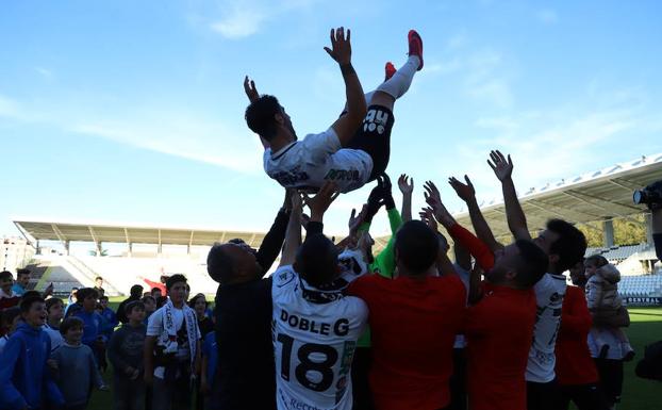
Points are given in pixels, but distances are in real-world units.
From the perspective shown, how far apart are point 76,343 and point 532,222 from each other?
139ft

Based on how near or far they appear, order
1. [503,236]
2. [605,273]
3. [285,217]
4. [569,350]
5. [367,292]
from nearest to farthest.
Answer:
[367,292] < [285,217] < [569,350] < [605,273] < [503,236]

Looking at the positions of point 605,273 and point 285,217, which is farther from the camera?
point 605,273

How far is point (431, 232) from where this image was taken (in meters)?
2.84

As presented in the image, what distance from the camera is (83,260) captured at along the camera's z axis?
53156mm

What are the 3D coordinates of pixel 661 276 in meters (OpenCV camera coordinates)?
(21.36, 4.61, 34.44)

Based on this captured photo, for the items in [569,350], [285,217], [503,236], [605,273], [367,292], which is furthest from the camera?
[503,236]

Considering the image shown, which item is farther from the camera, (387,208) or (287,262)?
(387,208)

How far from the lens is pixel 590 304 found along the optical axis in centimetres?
657

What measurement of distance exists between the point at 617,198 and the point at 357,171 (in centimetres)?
3688

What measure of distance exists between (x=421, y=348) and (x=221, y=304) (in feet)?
3.92

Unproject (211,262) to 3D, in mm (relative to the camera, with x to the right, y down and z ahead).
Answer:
(-707, 340, 3148)

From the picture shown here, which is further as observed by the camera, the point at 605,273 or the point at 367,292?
the point at 605,273

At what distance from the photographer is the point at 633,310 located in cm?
2672

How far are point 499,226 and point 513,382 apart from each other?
152 feet

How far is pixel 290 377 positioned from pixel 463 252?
2.21 metres

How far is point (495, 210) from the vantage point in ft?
137

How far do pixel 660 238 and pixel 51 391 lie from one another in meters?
5.55

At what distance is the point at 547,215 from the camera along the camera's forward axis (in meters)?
40.3

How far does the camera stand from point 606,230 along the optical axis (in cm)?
4300

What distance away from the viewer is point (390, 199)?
426 cm

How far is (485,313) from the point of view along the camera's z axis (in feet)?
9.60

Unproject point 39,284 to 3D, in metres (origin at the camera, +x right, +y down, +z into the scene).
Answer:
(-25.93, 7.11, 47.47)
